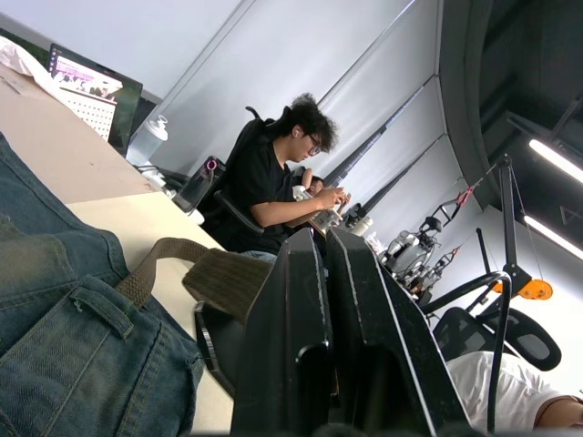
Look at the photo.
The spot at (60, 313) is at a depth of 0.250 m.
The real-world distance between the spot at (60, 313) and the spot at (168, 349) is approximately 0.089 m.
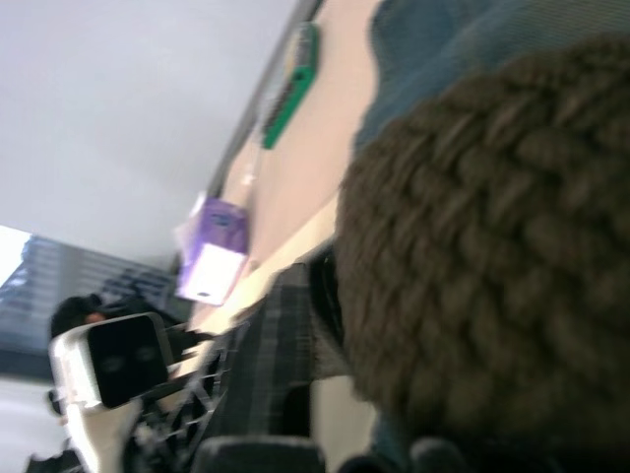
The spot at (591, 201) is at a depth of 0.056 m.
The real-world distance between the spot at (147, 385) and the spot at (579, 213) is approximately 0.192 m.
